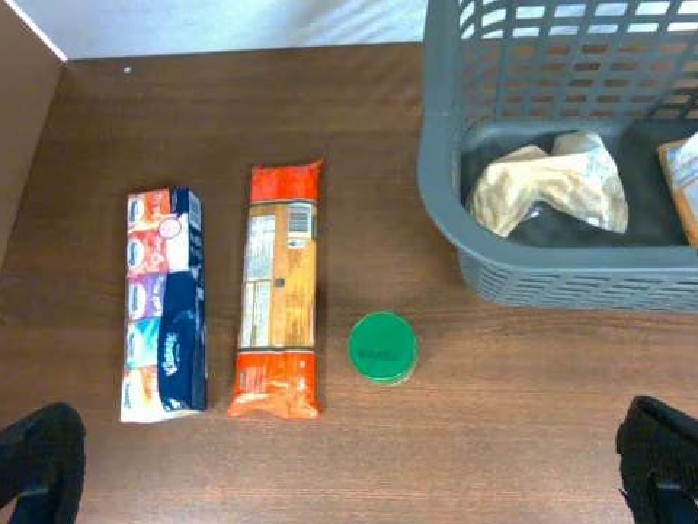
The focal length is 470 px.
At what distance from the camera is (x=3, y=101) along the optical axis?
25.65 inches

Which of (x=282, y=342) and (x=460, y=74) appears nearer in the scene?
(x=460, y=74)

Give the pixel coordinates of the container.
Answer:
(569, 277)

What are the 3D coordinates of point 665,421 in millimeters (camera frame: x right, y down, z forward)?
(59, 29, 83)

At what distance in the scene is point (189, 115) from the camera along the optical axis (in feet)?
2.251

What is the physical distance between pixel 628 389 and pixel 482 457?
0.563ft

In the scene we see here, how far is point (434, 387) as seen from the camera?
51.0cm

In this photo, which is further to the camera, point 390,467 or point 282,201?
point 282,201

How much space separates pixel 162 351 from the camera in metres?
0.513

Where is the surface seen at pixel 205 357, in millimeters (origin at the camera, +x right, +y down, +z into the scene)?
(-166, 111, 561)

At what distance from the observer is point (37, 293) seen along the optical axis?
628mm

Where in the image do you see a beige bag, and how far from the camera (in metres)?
(547, 182), 0.479 metres

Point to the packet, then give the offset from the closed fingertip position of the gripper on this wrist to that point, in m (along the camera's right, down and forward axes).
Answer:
(278, 293), offset (-0.085, 0.002, 0.449)

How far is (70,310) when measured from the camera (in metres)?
0.612

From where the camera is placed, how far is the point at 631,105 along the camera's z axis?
19.99 inches

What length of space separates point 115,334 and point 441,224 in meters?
0.476

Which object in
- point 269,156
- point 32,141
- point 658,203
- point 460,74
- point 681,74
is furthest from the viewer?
point 32,141

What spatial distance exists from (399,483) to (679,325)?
1.140 ft

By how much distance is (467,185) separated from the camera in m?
0.547

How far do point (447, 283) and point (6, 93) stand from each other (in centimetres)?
63.2
